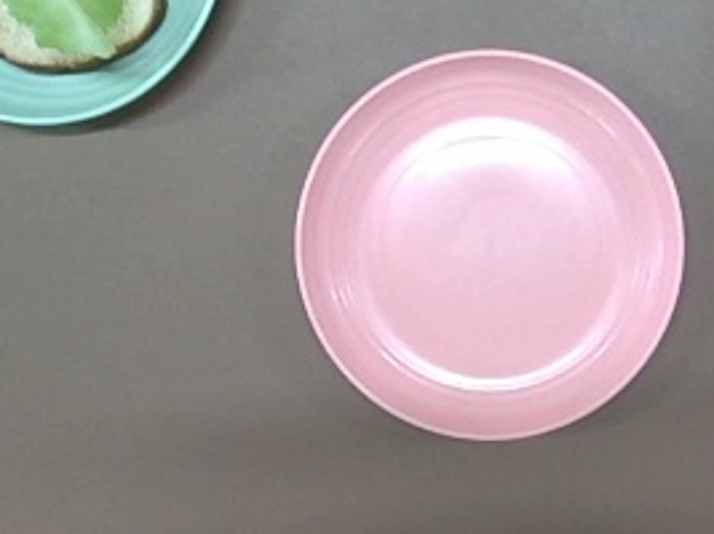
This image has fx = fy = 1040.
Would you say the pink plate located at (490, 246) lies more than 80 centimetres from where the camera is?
no
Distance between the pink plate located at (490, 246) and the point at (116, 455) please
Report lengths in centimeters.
23.8 centimetres
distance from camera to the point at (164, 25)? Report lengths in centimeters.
55.7 centimetres
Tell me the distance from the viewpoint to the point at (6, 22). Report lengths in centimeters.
55.2 centimetres
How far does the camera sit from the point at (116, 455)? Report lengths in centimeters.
58.8 centimetres
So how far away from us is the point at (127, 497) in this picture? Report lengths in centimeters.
58.9 centimetres
